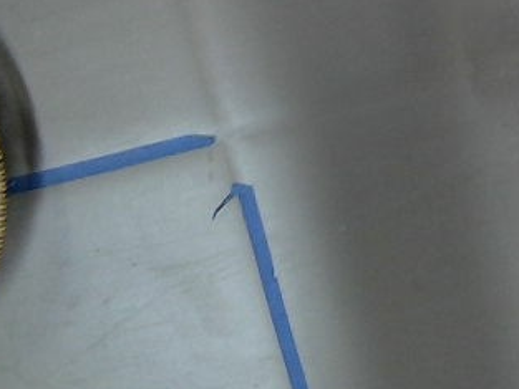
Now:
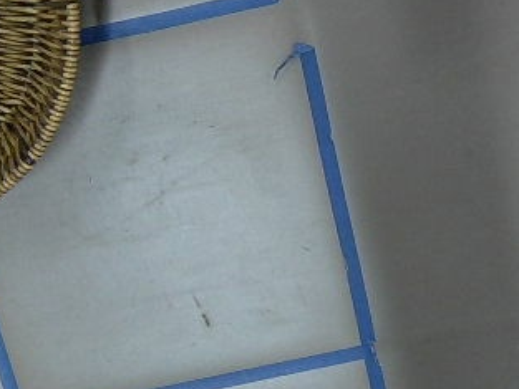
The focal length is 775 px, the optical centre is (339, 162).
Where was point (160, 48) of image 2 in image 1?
[95, 194]
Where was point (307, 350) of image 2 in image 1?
out of view
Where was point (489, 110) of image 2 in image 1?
[434, 242]
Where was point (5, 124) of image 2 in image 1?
out of view
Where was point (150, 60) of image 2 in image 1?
[85, 206]
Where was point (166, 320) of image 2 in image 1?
out of view
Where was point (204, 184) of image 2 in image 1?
[147, 326]
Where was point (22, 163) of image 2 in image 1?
out of view
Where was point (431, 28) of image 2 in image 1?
[371, 165]
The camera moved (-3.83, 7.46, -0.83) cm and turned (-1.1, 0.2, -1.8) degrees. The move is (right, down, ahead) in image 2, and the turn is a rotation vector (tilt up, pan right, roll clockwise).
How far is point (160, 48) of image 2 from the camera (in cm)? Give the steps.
Same point in image 1: (95, 194)
Lens distortion: small
Without the rotation = (95, 194) rotated by (1.1, -0.2, 1.8) degrees = (91, 171)
Disparity in y = 171 - 48 = 123 px
Pixels from centre = 171 - 162 = 9 px
Depth = (focal length * move down - pixels from centre * move ahead) / disparity = (775 * 7.46 - 9 * (-0.83)) / 123 = (5781.5 - (-7.47)) / 123 = 5788.97 / 123 = 47.1 cm
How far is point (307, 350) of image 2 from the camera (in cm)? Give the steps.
Same point in image 1: out of view, so can't triangulate
Estimated depth ~ 51.5 cm
